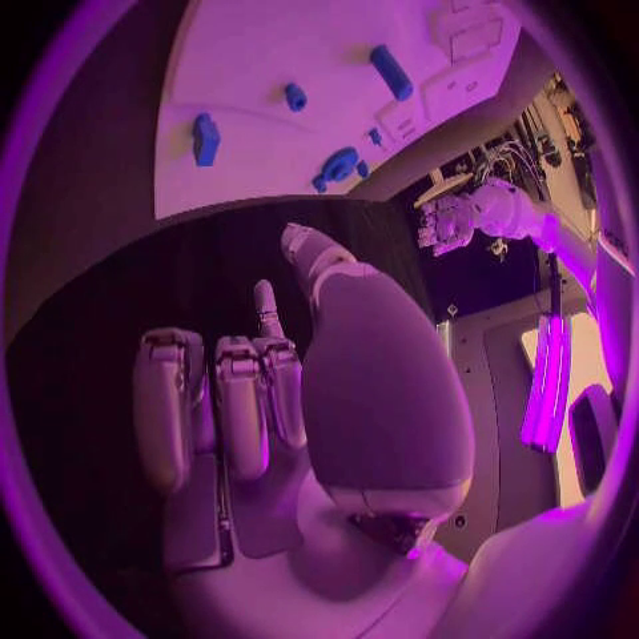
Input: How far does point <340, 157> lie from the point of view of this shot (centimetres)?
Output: 21.1 centimetres
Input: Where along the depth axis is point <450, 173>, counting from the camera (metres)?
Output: 1.100 metres
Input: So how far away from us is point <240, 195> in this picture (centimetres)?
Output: 19.2 centimetres
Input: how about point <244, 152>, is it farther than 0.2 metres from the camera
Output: No
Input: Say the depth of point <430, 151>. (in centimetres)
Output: 32.5 centimetres
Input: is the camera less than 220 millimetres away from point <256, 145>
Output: Yes
